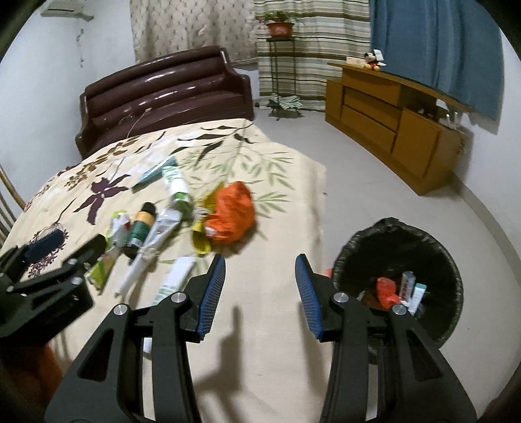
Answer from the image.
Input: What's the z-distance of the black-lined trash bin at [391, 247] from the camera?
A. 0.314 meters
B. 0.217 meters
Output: A.
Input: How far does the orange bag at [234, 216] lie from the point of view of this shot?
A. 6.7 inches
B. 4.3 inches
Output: A.
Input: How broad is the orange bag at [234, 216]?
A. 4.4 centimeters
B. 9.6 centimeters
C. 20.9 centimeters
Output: A.
